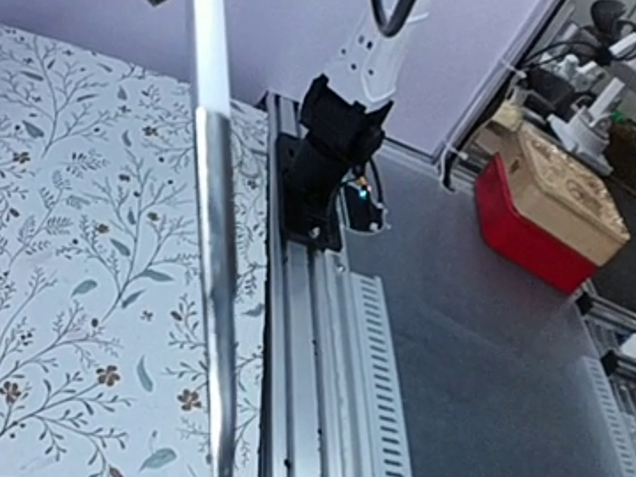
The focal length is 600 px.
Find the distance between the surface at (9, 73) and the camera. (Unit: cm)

61.2 cm.

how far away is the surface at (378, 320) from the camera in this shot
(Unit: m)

Estimated at 0.598 m.

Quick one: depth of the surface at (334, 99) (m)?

0.597 m or so.

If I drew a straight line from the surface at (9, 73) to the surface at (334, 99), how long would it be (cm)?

Roughly 37.0 cm in a straight line.

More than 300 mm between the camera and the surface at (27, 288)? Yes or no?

Yes.

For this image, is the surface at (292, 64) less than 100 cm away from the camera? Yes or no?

Yes.

